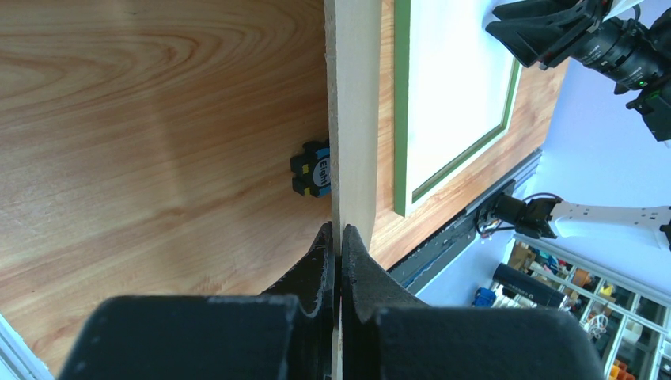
Tell me the distance from the viewpoint to pixel (415, 51).
A: 0.376 meters
B: 0.234 meters
A
Tell me the distance from the viewpoint to pixel (647, 347).
A: 7.503 meters
B: 3.783 meters
C: 2.686 meters
D: 5.327 meters
B
Tell me the distance from the viewpoint to pixel (570, 279).
A: 4.413 meters
B: 9.159 meters
C: 13.194 meters
D: 6.358 meters
A
